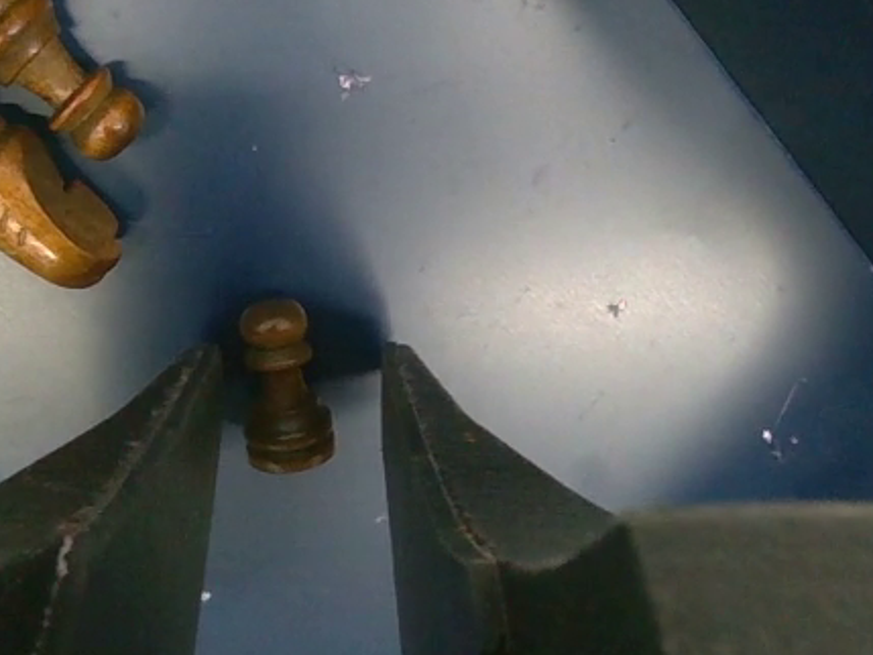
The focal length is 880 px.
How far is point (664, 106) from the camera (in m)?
0.146
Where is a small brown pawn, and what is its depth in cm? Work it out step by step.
Position in the image: (287, 432)
Endpoints: (271, 302), (295, 471)
Size in pixels = √((295 − 271)² + (471 − 302)²) = 171 px
Actual size ≈ 2.8 cm
Depth = focal length × actual size ÷ size in pixels = 880 × 2.8 ÷ 171 = 14.4 cm
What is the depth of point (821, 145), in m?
0.135
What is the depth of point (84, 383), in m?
0.150
